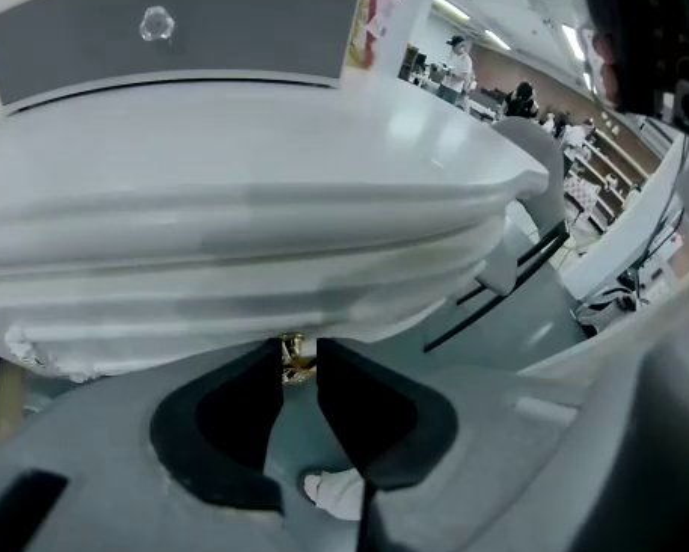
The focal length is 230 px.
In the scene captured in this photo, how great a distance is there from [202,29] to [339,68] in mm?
93

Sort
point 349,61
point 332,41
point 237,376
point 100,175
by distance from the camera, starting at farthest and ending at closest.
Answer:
point 349,61 > point 332,41 > point 237,376 > point 100,175

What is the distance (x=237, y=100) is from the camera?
0.264 ft

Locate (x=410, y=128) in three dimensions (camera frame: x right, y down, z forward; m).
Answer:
(0.041, -0.081, 0.113)

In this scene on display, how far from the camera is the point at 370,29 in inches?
8.21

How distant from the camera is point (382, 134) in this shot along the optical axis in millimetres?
99

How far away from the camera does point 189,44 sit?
0.06 m

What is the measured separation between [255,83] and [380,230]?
120mm

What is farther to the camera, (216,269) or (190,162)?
(216,269)

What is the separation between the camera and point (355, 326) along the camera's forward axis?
11.8 centimetres

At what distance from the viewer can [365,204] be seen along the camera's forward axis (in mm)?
67

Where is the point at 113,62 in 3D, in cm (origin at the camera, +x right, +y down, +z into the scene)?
(-12.1, -11.1, 4.8)

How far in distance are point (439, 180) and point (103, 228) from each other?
4.92 inches

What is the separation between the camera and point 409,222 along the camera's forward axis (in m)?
0.09

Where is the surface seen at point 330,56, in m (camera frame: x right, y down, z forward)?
(-0.002, -0.142, 0.107)

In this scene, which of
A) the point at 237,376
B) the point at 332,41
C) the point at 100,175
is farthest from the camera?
the point at 332,41

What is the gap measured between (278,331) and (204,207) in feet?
0.23

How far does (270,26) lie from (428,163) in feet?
0.39

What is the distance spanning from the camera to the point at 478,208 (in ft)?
0.38

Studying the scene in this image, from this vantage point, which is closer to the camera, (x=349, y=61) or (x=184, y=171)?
(x=184, y=171)

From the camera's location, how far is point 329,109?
0.334ft

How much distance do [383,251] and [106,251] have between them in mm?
102
